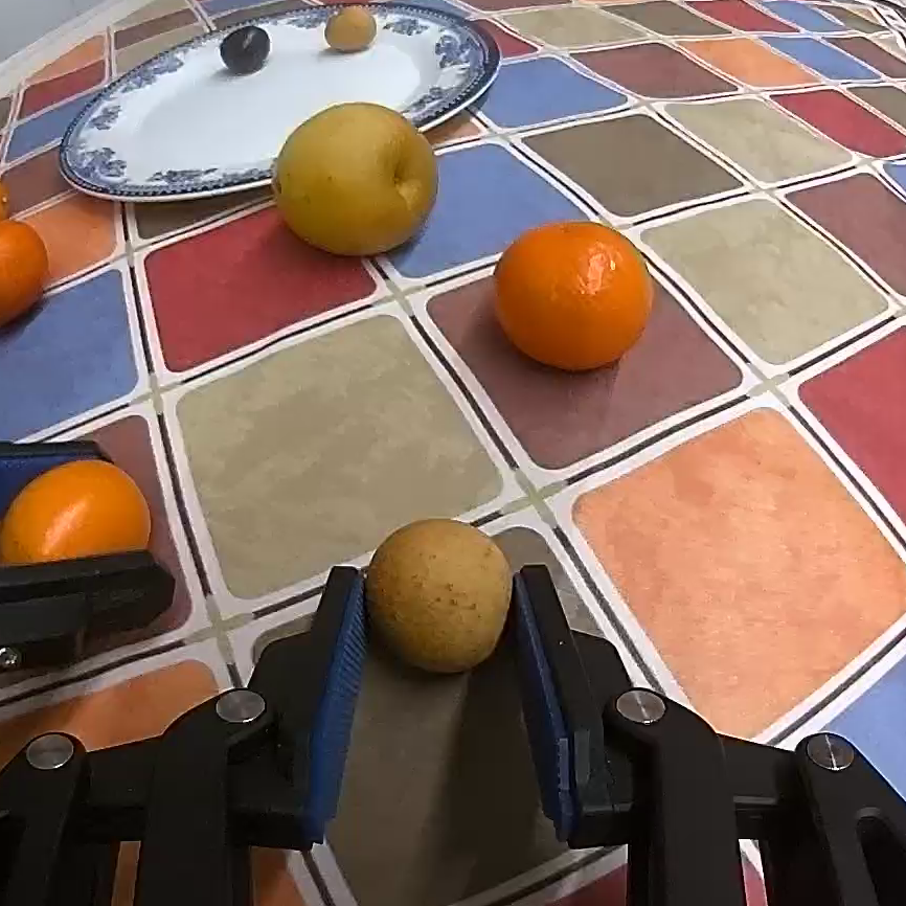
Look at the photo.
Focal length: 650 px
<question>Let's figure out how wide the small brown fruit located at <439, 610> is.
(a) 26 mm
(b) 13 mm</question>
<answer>a</answer>
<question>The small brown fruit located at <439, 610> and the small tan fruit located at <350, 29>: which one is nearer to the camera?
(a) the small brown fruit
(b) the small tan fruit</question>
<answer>a</answer>
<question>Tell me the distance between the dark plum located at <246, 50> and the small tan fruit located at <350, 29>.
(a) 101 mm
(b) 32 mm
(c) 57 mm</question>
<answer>c</answer>
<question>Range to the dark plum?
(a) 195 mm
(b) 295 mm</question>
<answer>b</answer>
